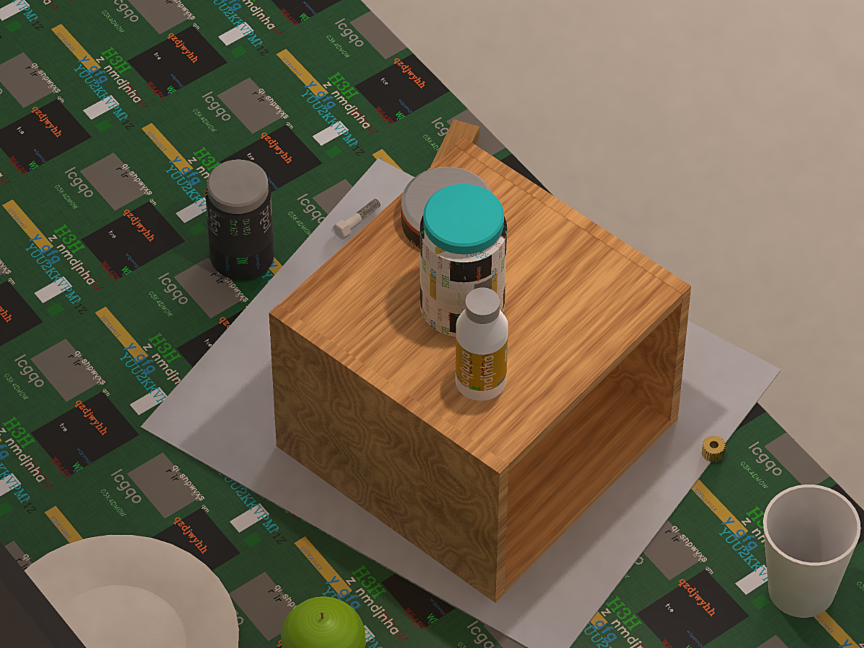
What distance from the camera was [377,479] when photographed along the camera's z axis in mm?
3285

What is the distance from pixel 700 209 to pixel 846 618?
1.252m

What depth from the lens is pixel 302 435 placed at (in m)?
3.335

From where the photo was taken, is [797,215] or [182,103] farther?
[797,215]

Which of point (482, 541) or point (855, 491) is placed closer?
point (482, 541)

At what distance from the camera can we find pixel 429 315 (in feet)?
10.480

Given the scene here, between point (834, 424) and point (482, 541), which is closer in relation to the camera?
point (482, 541)

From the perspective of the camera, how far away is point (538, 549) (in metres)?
3.304

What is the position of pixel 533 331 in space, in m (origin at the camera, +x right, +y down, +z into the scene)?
(0.092, 0.007, 3.208)

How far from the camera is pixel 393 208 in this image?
3294 millimetres

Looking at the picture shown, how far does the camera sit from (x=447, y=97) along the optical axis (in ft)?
11.991

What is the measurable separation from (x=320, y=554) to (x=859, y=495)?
1.071 metres

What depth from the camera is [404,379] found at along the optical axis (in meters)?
3.176

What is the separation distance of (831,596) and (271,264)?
0.660 meters

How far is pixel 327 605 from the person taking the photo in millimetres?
3203

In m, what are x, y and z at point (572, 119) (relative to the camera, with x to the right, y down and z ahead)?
(0.180, -0.261, 4.547)

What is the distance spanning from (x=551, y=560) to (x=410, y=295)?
29.0 cm
